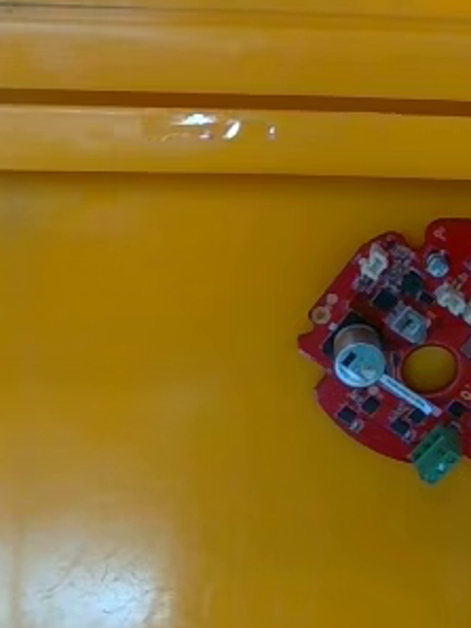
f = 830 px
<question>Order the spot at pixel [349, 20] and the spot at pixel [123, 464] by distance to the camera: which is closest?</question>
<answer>spot at pixel [349, 20]</answer>
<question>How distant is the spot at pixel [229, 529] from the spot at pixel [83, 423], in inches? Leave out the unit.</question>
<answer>2.6</answer>
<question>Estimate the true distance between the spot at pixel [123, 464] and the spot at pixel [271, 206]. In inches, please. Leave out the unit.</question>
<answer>4.1</answer>
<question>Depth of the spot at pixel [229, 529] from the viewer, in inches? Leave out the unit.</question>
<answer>12.0</answer>
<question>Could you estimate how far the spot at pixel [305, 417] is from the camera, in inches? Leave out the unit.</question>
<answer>11.4</answer>
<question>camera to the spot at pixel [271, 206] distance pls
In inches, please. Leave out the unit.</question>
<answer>10.4</answer>
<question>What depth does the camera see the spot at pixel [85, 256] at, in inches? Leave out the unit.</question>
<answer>10.6</answer>
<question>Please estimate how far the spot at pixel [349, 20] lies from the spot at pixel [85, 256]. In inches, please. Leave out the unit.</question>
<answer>4.3</answer>
